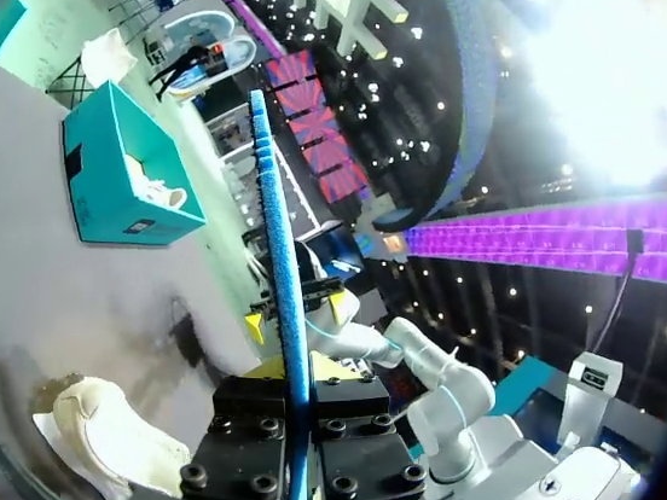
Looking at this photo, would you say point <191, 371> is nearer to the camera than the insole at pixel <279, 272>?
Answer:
No.
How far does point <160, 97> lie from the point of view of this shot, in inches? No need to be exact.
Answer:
153 in.
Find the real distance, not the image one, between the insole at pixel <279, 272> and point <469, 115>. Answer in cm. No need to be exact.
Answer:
483 cm.
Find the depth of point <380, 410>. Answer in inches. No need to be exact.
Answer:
3 in.
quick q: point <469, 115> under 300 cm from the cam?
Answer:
No.
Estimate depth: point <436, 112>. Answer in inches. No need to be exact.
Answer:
180 in.
